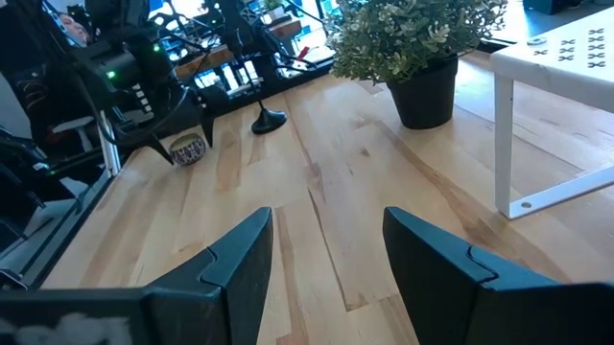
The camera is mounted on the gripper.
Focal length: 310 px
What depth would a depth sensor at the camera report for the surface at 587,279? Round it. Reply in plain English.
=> It's 20 centimetres away.
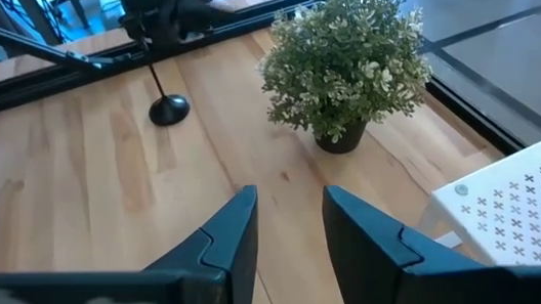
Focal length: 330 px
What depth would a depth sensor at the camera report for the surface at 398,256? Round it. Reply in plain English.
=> It's 7 centimetres away.
